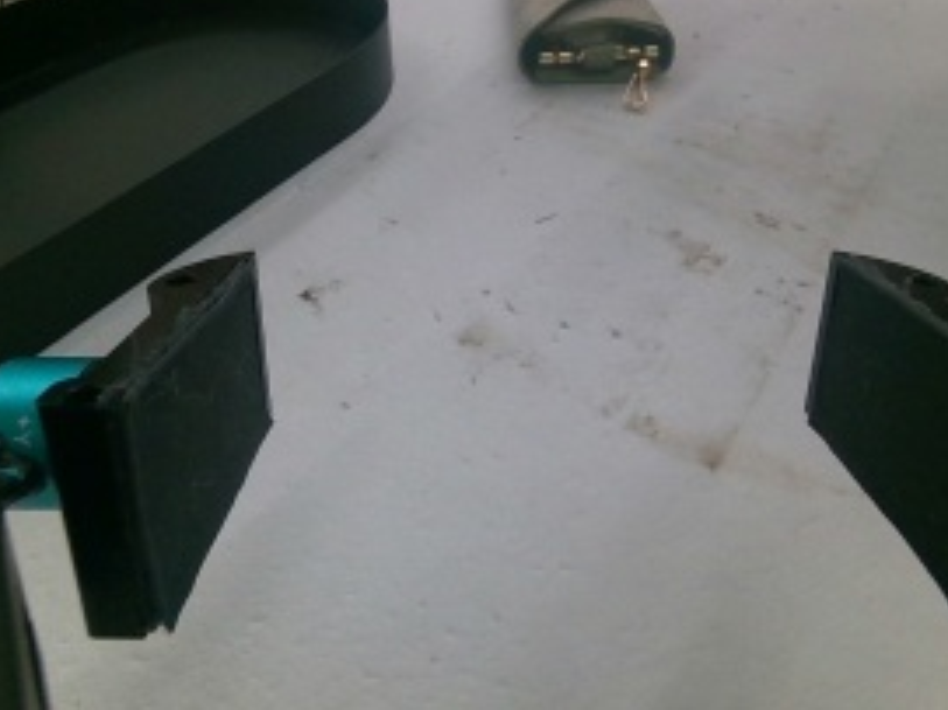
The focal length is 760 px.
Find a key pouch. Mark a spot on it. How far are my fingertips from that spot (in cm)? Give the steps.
Where the fingertips would meet: at (541, 333), depth ≈ 11.2 cm
Key pouch: at (592, 29), depth ≈ 29.8 cm
Ahead = object depth - fingertip depth = 29.8 - 11.2 = 18.6 cm
Right of the fingertips ≈ 3.8 cm
Down from the fingertips ≈ -10.9 cm
Straight-line distance = sqrt(ahead^2 + right^2 + down^2) = sqrt(18.6^2 + 3.8^2 + (-10.9)^2) = 21.9 cm
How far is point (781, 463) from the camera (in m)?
0.174
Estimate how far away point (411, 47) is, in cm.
34.8
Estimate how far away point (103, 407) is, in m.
0.068
